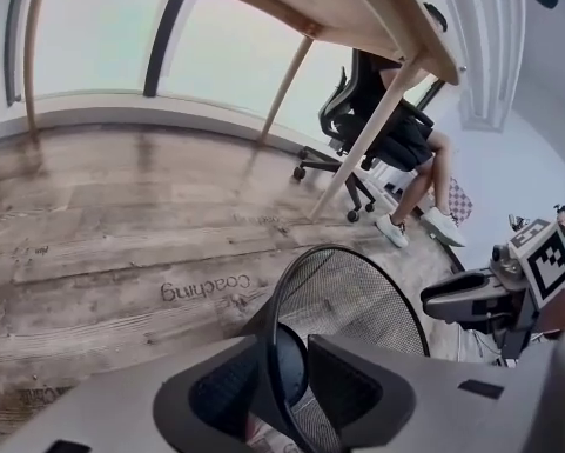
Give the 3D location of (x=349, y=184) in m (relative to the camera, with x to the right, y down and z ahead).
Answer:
(0.399, -0.260, 1.026)

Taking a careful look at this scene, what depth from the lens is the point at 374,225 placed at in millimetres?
1128

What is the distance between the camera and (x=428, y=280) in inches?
41.26

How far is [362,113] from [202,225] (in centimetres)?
89.3

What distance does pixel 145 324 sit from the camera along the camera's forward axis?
0.248 metres

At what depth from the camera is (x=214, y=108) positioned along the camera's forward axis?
100.7cm

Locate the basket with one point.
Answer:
(364, 297)

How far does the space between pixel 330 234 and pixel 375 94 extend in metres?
0.706

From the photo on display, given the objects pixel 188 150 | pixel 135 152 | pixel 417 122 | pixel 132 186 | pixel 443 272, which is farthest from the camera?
pixel 443 272

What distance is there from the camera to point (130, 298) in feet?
0.866

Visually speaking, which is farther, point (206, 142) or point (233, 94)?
point (233, 94)

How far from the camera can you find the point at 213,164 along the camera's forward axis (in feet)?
2.317

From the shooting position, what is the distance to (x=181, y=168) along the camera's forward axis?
59.3 centimetres

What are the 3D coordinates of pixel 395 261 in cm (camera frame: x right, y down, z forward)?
(67.3, 19.7, 93.3)

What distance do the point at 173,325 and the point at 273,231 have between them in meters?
0.403

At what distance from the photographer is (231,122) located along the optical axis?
94.1cm

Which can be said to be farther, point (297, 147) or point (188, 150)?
point (297, 147)

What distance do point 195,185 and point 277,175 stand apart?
0.444 metres
